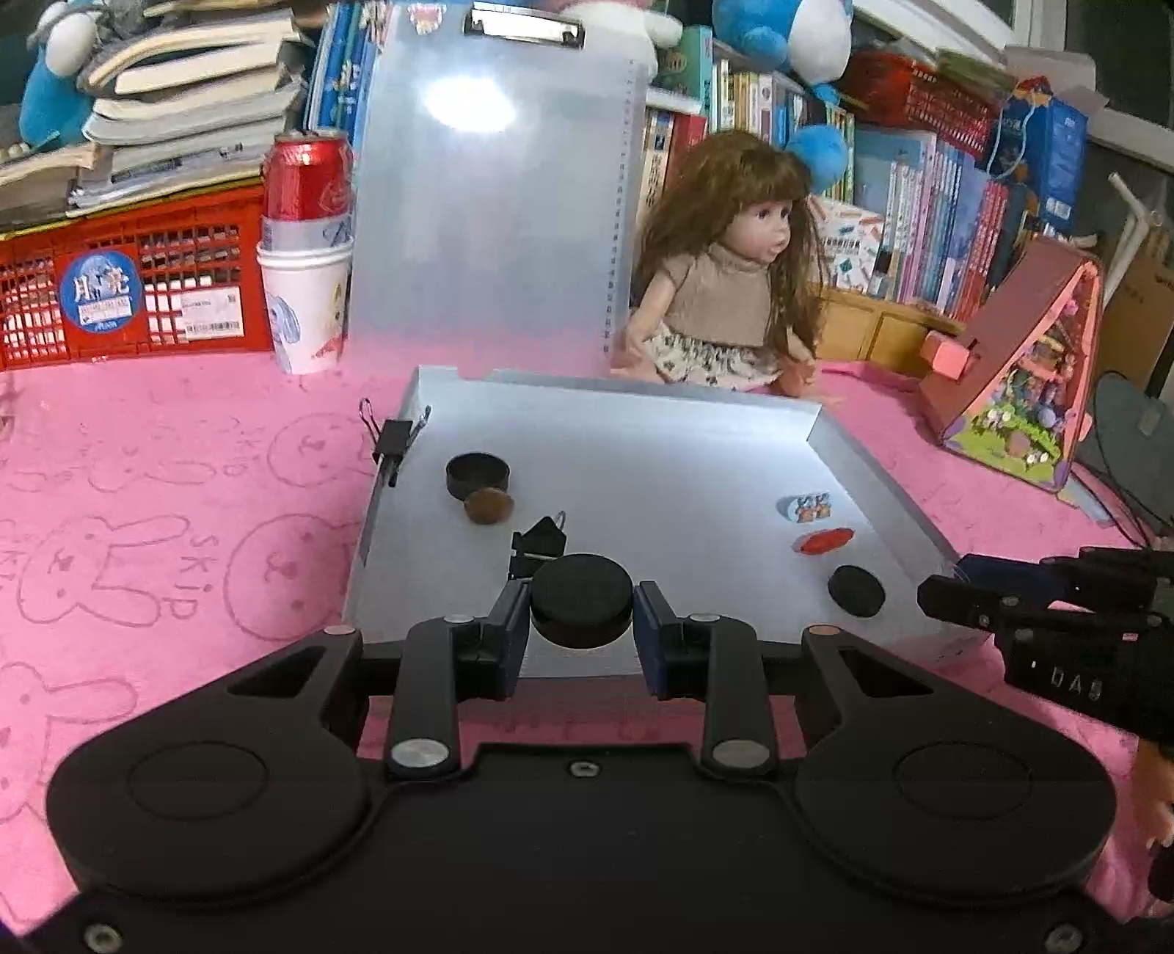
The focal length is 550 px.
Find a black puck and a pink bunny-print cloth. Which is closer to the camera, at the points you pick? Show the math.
Black puck: pixel (580, 594), depth: about 13.0 cm
Pink bunny-print cloth: pixel (181, 505), depth: about 23.7 cm
Compare the depths: 13.0 < 23.7
Closer to the camera: black puck
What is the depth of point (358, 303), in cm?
37.9
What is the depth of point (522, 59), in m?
0.351
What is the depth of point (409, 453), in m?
0.301
